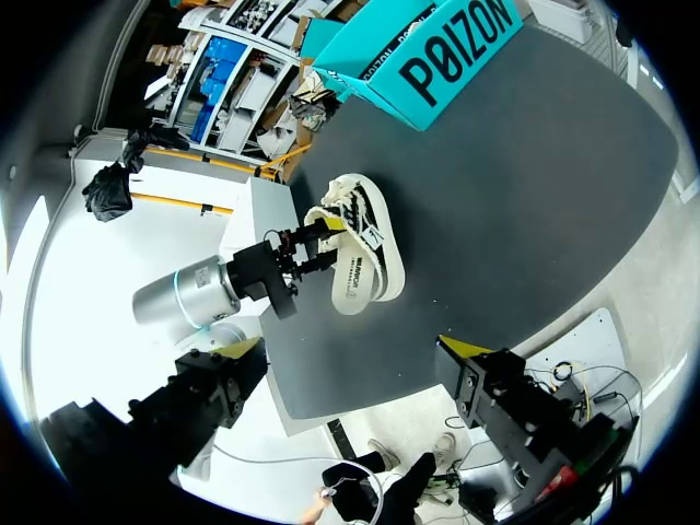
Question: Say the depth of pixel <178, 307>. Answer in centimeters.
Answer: 25.7 centimeters.

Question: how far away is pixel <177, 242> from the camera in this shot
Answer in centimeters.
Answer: 144.9 centimeters.

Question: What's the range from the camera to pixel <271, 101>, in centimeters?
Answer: 208.7 centimeters.

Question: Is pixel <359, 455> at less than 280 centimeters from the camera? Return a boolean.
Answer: True

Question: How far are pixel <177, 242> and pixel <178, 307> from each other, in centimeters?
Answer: 166.4 centimeters.

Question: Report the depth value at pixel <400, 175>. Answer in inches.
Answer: 15.5 inches.

